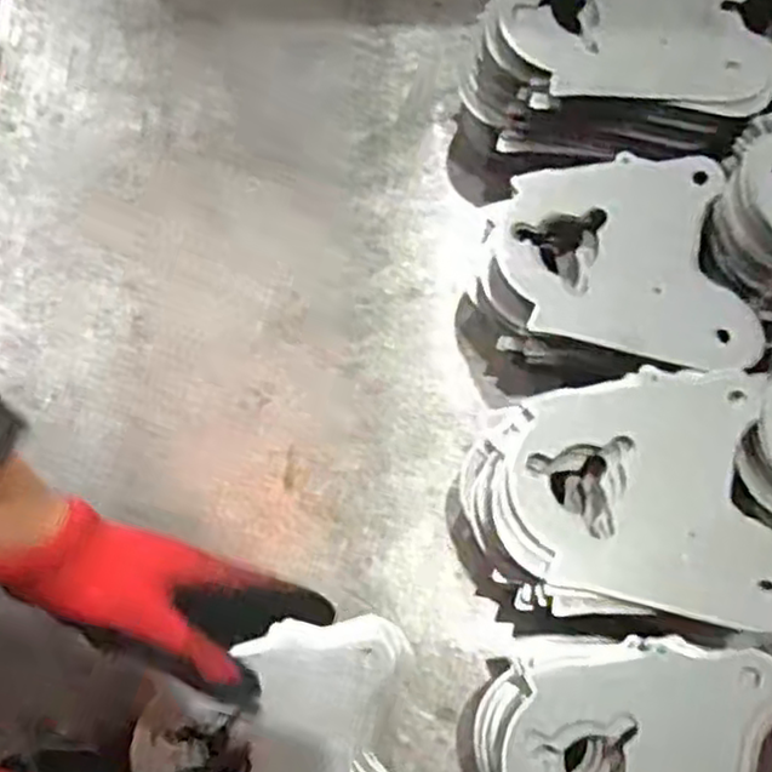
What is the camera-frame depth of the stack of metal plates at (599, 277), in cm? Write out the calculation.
Edge pixels: (474, 306), (750, 306)
True size across the line of sight ≈ 16.8 cm
Apparent size = 750 - 474 = 276 px
Focal length ≈ 850 px
Depth = focal length * true size / apparent size = 850 * 16.8 / 276 = 51.7 cm
